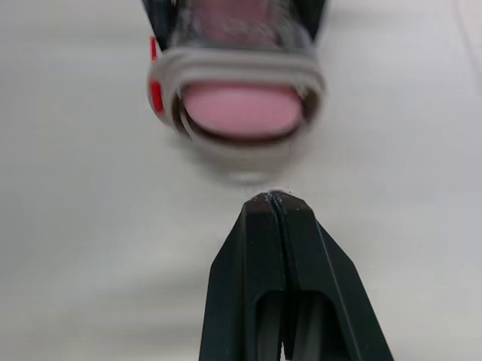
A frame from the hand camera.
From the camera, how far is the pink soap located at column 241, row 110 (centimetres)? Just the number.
11.7
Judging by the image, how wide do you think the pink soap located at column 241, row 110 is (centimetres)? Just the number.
2.2
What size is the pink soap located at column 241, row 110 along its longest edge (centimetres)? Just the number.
4.8
